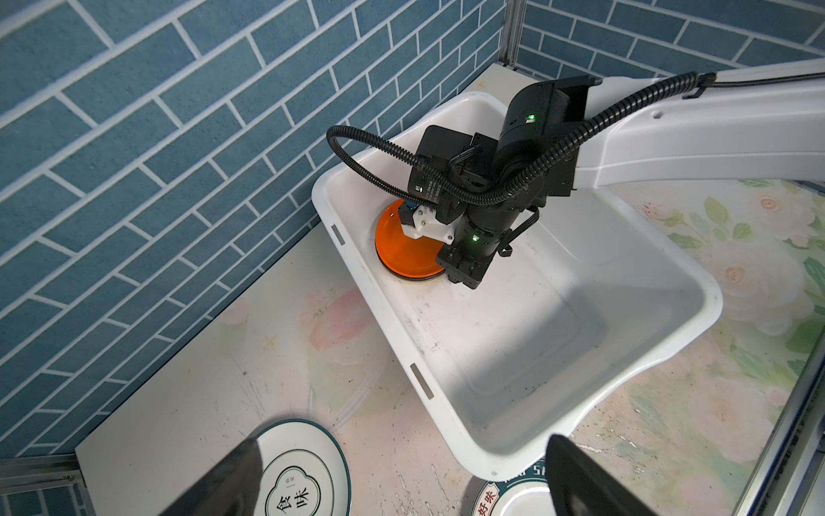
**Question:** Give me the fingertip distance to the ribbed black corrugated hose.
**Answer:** ~26.2 cm

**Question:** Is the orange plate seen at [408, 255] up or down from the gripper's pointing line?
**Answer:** down

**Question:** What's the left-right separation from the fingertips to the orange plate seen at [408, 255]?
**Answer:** right by 1.8 cm

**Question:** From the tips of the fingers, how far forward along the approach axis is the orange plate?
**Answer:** ~39.8 cm

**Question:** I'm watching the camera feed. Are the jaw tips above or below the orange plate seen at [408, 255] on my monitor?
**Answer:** below

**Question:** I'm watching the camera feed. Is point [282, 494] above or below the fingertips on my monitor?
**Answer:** below

